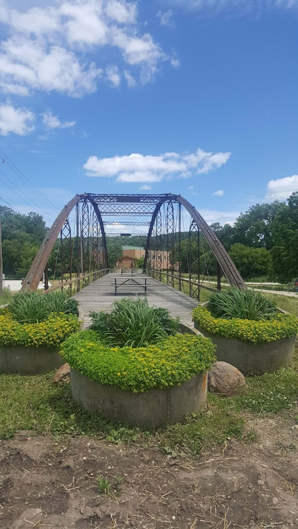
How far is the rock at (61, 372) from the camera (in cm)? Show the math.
Edges: (65, 363), (65, 382)
Real span ≈ 21.8 cm
Apparent span = 382 - 363 = 19 px
Focal length ≈ 350 px
Distance = focal length × real span / apparent span = 350 × 21.8 / 19 = 401.6 cm
